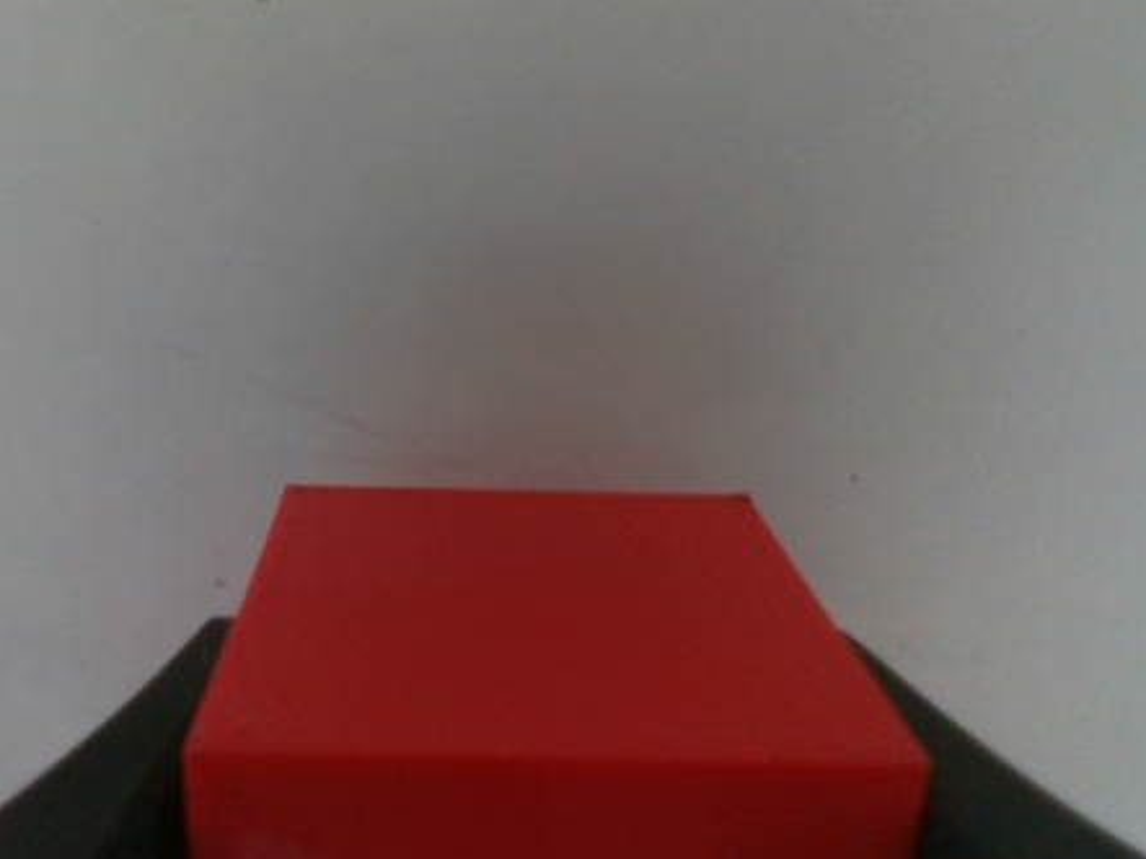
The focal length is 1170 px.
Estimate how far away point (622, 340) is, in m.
0.146
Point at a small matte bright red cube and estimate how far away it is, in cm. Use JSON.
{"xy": [541, 681], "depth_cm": 9.4}
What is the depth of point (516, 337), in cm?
14.6
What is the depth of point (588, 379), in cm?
14.8
